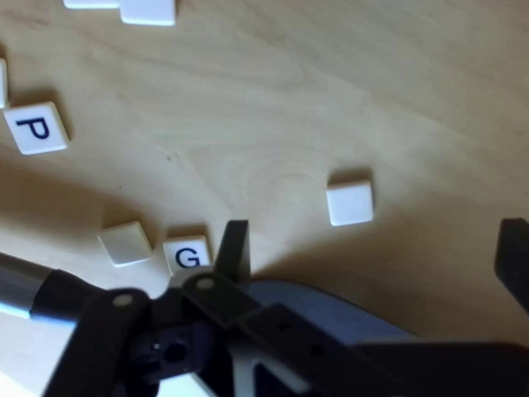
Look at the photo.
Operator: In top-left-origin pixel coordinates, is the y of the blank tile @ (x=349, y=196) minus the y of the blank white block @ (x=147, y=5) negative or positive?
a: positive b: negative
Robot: a: positive
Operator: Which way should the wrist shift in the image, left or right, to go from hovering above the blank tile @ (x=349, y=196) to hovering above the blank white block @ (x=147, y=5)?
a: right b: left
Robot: b: left
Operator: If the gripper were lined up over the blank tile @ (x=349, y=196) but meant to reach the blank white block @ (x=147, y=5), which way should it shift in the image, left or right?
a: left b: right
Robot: a: left
